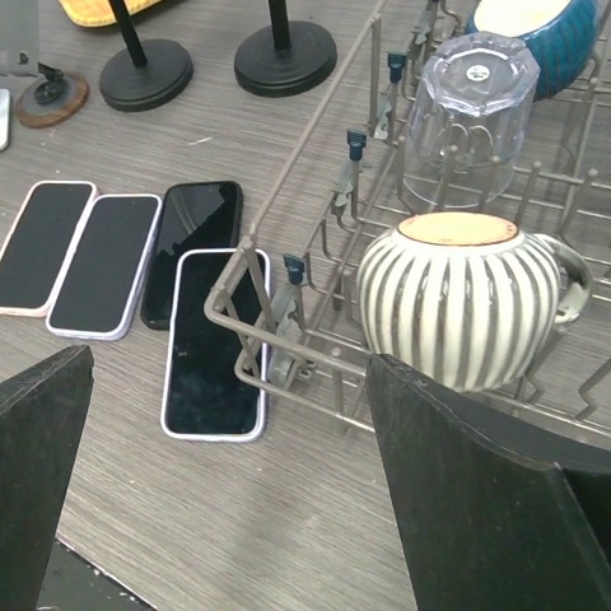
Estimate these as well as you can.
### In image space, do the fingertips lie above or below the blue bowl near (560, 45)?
Below.

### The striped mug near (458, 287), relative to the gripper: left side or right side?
right

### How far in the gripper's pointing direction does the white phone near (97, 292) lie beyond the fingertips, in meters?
0.201

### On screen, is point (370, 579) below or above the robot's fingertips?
Below.

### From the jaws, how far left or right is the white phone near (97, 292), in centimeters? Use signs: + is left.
11.8

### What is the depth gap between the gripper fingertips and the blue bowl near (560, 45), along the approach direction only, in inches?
10.4

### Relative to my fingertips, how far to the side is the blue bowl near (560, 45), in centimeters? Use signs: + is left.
-21.9

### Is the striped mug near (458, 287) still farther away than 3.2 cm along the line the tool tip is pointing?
Yes.

